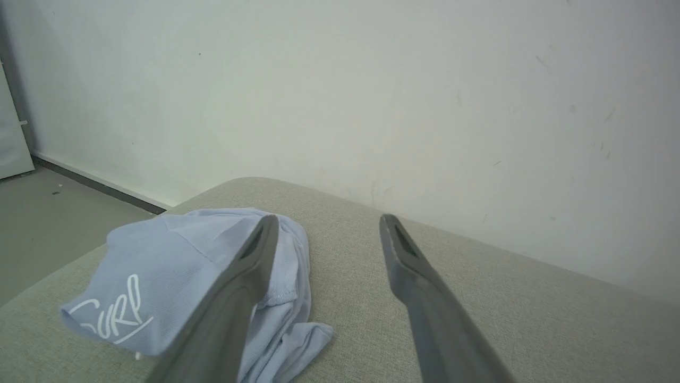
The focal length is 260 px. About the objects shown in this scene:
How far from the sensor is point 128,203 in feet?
3.412

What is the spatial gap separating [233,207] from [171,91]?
0.538 metres

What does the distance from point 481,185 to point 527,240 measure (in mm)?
170

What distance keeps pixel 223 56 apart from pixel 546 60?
695 mm

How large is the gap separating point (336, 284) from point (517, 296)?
0.231m

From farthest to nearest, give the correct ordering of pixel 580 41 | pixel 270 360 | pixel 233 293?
pixel 580 41 → pixel 270 360 → pixel 233 293

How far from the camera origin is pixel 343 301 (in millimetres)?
281

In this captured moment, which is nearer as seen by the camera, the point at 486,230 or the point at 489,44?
the point at 489,44

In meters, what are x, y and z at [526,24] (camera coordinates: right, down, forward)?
(0.328, -0.280, 0.439)

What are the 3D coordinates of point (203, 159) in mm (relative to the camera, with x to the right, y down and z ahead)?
(-416, -80, 812)

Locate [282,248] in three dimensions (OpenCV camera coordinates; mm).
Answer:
(-55, 64, 264)

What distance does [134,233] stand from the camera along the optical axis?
22.8 cm

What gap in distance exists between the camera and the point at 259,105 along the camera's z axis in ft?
2.216

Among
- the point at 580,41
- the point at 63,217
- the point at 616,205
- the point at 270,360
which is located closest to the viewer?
the point at 270,360

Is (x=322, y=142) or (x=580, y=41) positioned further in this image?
(x=322, y=142)

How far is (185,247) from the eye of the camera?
0.697ft

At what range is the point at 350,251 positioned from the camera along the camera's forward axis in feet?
1.181

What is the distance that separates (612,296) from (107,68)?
1.310m

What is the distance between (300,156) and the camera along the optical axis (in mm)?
698

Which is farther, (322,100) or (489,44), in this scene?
(322,100)

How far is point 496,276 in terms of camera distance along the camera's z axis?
0.358 metres

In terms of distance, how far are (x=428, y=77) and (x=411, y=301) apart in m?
0.540

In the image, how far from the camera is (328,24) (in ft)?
1.790
